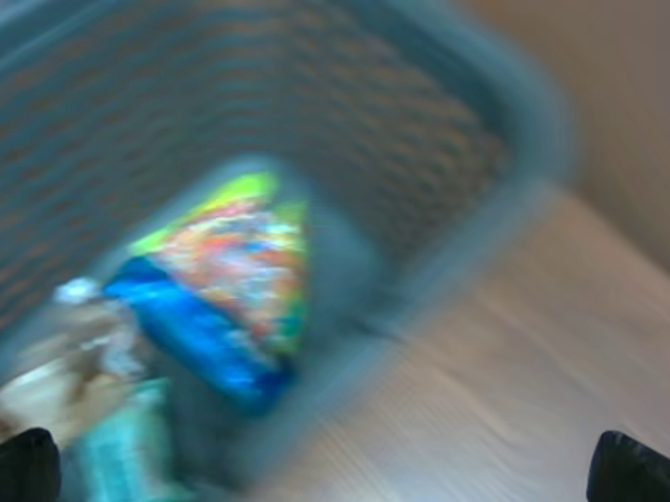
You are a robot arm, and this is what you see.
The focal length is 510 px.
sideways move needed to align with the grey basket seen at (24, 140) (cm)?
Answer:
Left 20.4 centimeters.
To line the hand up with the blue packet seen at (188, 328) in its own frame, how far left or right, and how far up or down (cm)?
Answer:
Left 11.4 centimeters; down 16.1 centimeters.
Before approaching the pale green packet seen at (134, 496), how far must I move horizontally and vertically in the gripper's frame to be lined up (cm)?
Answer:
Left 14.3 centimeters; down 25.0 centimeters.
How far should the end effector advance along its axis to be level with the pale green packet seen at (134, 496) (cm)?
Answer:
About 20.6 centimeters.
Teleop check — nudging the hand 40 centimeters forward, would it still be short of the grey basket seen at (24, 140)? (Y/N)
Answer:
N.
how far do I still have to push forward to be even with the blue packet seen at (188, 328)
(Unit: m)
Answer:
About 0.310 meters.
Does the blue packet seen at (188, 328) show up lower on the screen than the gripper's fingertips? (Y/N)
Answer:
N.
